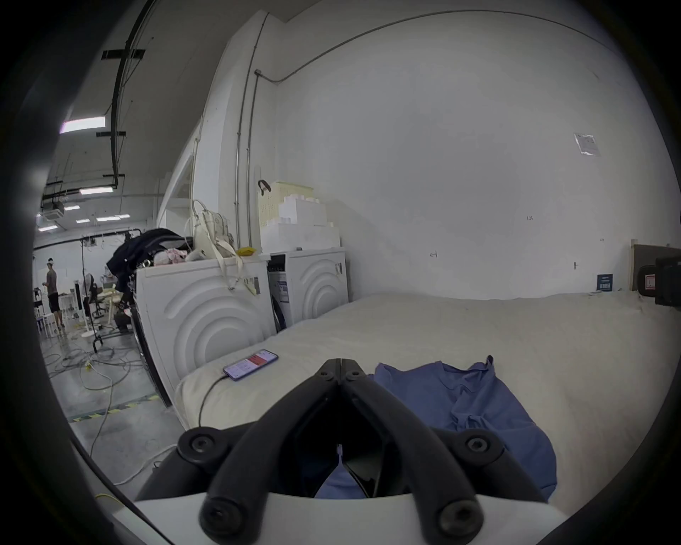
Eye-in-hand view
[request] Could you estimate how much farther the spot at (331, 181) is from the camera than the spot at (499, 162), in centimetres? Just the number.
[reply] 68.2
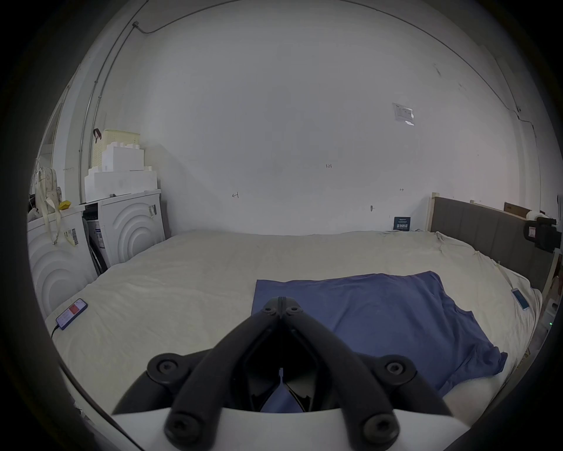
[request] Could you estimate how much farther the spot at (355, 210) is from the camera than the spot at (278, 307), in centimetres? Just the number.
[reply] 100.9
